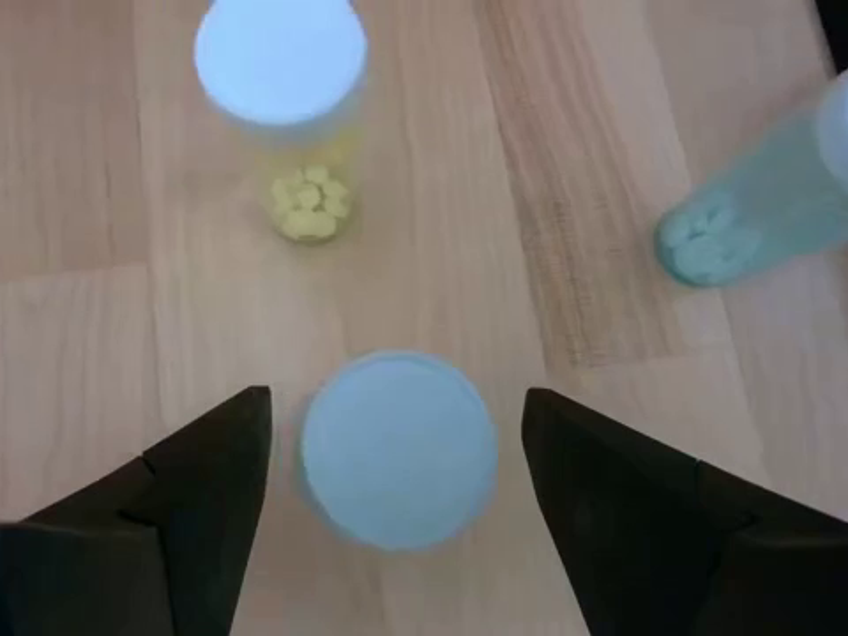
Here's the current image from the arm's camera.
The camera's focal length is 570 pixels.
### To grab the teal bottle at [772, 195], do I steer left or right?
Right

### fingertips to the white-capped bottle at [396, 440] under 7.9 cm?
Yes

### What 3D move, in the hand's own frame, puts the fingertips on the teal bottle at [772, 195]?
Right 7.0 cm; up 4.2 cm; forward 1.2 cm

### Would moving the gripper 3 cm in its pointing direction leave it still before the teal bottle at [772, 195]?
No

